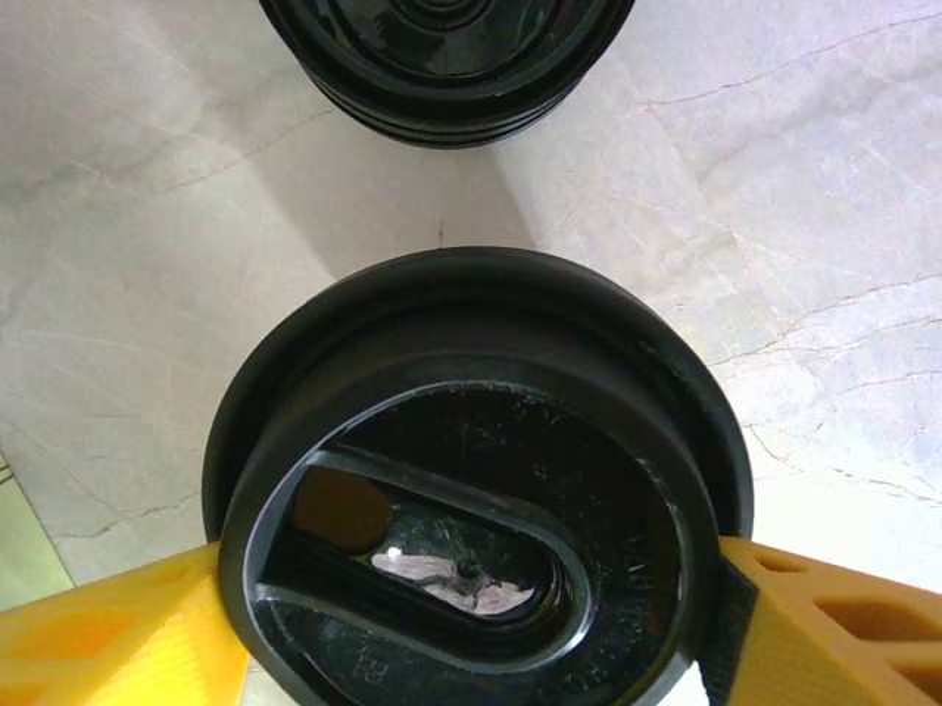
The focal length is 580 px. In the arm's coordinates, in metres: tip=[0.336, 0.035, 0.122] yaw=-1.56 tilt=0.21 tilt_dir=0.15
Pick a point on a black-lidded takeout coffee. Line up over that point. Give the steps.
Black-lidded takeout coffee: at (471, 441)
Spot straight below the gripper: (473, 572)
Error right in the image ≈ 0.000 m
Error up in the image ≈ 0.026 m
Image right, in the arm's axes = (cos(yaw), sin(yaw)) = (cos(-1.56), sin(-1.56)) = (0.011, -1.000)
Image up, in the arm's axes = (-sin(yaw), cos(yaw)) = (1.000, 0.011)
Move = error right × image right + error up × image up = 0.000 × (0.011, -1.000) + 0.026 × (1.000, 0.011) = (0.026, 0.000) m
Goal = tip + move = (0.336, 0.035) + (0.026, 0.000) = (0.362, 0.035) m
Distance to move = √(0.026² + 0.000²) = 0.026 m
Lined up to begin with (within 0.02 m)? 0.026 ≥ 0.02, so no
